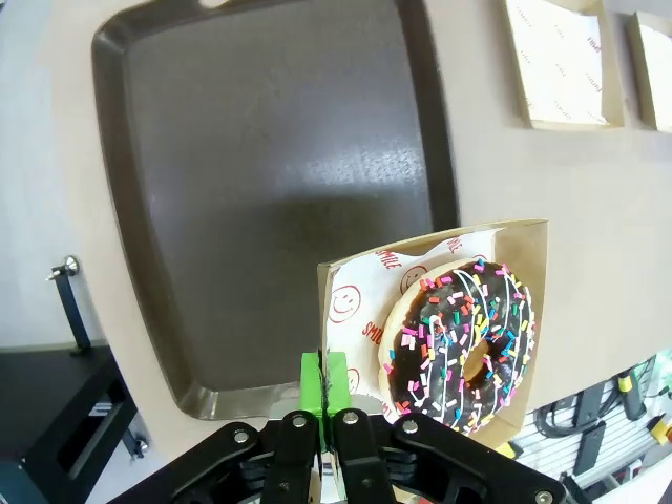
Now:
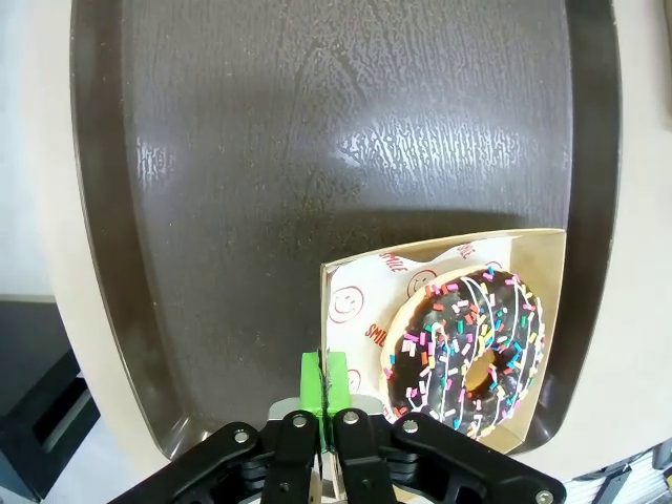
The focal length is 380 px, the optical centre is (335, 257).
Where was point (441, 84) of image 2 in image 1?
[328, 138]
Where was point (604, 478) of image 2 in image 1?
[580, 434]
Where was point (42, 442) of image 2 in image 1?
[67, 470]
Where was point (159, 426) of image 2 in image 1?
[178, 390]
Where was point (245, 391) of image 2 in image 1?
[235, 355]
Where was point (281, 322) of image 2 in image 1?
[253, 301]
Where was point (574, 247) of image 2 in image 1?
[441, 225]
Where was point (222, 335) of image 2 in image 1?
[216, 316]
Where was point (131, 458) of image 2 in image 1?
[157, 432]
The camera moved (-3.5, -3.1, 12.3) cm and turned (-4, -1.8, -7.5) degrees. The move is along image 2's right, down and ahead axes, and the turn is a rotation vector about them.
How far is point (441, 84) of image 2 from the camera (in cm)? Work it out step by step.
Match in image 1: (328, 138)
Lens distortion: too large to triangulate
Estimated depth: about 17.4 cm
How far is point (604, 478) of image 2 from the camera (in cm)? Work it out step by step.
Match in image 1: (580, 434)
Lens distortion: too large to triangulate
Estimated depth: about 50.8 cm
